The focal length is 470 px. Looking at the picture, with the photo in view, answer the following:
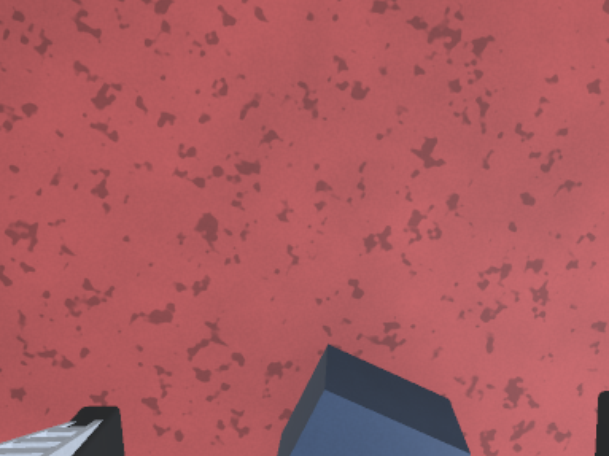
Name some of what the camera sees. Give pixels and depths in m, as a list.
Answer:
- block (369, 452): 0.108 m

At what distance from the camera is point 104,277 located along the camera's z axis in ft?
0.424

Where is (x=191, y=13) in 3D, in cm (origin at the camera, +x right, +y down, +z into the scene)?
(-2.6, -5.1, 11.4)

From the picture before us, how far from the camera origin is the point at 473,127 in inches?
4.45

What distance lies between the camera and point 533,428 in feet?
0.420

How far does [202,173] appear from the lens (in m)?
0.121

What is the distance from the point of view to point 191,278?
0.418 feet

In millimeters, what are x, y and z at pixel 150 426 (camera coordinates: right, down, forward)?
(-41, 54, 137)

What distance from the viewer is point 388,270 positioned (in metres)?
0.122

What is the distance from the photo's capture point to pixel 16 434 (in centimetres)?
14.0

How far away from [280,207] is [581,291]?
83 mm

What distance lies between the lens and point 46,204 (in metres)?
0.126
